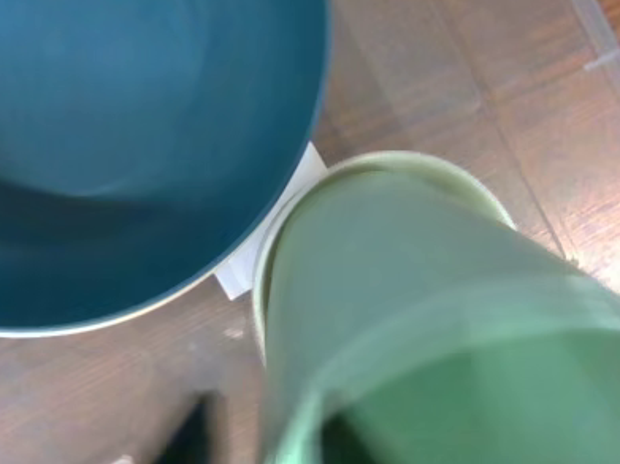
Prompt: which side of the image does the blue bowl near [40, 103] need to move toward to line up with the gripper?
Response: right

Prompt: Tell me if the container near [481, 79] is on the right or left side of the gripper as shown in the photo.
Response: right

